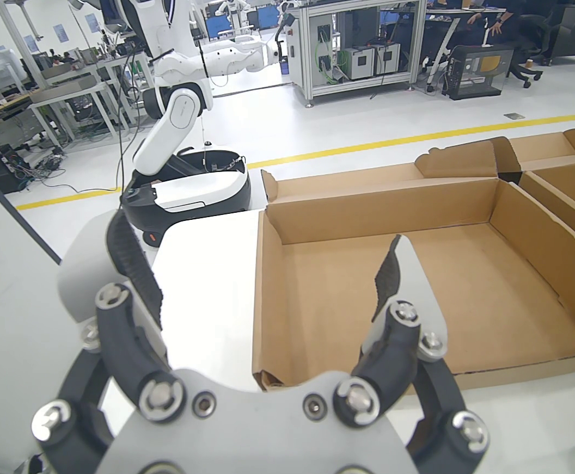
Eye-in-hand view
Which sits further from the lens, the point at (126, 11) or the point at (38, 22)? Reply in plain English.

That would be the point at (38, 22).

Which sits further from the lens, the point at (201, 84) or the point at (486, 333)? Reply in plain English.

That would be the point at (201, 84).

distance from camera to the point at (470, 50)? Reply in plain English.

Around 2.38 m.

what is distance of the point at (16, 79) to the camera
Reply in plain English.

Approximately 2.53 m.

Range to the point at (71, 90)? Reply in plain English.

2.53 m or so.

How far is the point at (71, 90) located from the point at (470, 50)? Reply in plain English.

roughly 4.18 m

